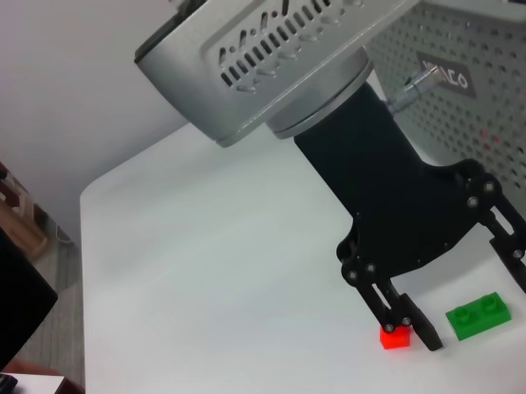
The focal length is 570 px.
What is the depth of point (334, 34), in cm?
20.2
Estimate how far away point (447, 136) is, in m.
0.39
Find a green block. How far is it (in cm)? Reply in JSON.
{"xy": [479, 316], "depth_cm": 32.5}
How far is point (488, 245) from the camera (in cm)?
37.0
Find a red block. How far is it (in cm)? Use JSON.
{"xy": [396, 337], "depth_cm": 34.0}
